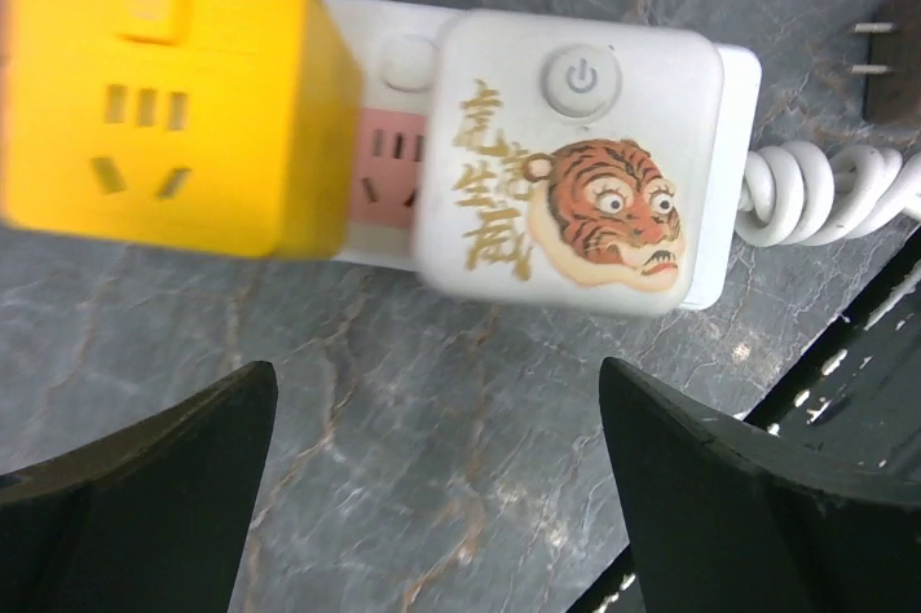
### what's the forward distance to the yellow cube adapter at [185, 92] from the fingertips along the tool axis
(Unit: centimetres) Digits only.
2.1

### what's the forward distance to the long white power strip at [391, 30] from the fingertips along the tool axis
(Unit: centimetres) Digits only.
8.6

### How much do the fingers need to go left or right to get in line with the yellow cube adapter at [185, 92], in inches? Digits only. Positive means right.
-1.9

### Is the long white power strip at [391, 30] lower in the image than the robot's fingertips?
no

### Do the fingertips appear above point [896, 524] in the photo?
yes

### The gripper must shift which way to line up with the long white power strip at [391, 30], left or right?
left

